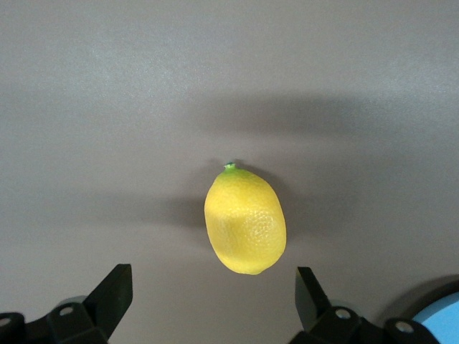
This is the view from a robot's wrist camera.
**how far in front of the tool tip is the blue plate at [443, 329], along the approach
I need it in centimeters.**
11.5 cm

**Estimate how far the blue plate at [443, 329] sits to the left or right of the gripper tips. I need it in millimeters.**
right by 230 mm

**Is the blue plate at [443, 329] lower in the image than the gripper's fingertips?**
yes

